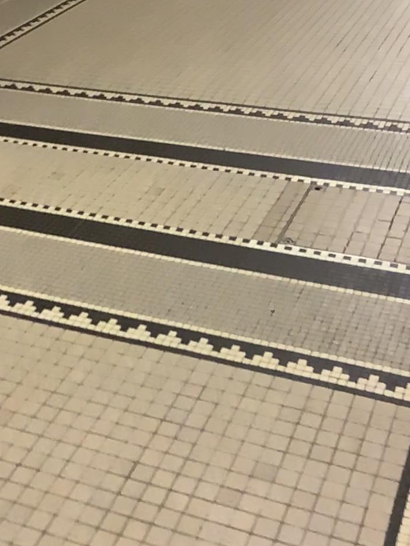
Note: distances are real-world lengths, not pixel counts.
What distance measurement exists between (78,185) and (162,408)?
3.69 feet

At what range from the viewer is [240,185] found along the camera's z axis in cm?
290

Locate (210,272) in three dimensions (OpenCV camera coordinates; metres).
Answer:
(0.01, 0.00, 2.45)

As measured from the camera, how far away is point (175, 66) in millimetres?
3910

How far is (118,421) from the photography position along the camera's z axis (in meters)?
1.96

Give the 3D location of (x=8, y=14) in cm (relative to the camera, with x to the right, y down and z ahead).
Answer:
(-99, -131, 458)

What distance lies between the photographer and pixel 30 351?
85.5 inches

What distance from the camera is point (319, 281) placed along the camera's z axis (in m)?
2.41

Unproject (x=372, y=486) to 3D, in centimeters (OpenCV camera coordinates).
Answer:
(31, 40, 180)

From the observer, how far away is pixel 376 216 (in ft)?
8.81

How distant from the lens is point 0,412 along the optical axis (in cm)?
199

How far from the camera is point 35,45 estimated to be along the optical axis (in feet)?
13.7

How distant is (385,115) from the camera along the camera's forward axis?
3.38 metres
